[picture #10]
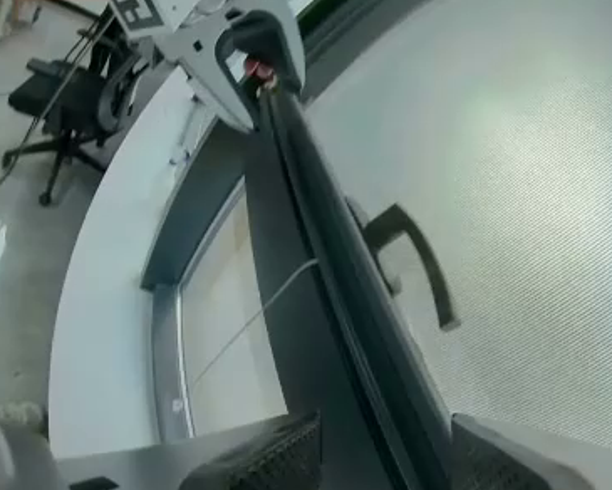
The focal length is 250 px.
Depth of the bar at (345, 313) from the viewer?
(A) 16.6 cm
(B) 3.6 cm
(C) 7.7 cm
(A) 16.6 cm
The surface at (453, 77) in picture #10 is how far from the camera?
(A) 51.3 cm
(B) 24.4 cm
(B) 24.4 cm
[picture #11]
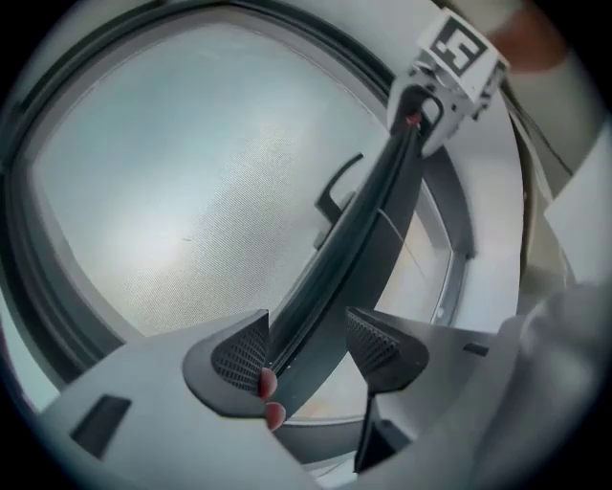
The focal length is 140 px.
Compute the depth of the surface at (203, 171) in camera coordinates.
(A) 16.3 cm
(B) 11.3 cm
(A) 16.3 cm
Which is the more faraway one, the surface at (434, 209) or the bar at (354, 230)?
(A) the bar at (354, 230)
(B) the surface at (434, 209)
(B) the surface at (434, 209)
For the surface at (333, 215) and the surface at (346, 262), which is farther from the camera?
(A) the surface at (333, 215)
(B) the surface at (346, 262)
(A) the surface at (333, 215)
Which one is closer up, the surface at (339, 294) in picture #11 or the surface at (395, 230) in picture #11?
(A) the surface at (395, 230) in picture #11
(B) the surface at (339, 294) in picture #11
(B) the surface at (339, 294) in picture #11
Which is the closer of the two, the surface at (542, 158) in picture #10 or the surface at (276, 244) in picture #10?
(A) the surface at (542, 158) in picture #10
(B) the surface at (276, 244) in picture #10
(A) the surface at (542, 158) in picture #10
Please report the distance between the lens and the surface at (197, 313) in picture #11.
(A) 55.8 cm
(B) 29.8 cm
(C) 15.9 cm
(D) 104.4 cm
(C) 15.9 cm
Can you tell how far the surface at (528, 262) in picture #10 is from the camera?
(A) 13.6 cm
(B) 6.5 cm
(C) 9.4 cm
(A) 13.6 cm
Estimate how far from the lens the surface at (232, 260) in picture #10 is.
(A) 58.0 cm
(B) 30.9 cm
(A) 58.0 cm
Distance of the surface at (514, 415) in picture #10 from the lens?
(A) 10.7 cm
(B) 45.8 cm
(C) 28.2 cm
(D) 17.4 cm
(A) 10.7 cm
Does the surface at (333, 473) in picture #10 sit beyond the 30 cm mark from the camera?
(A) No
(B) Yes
(A) No
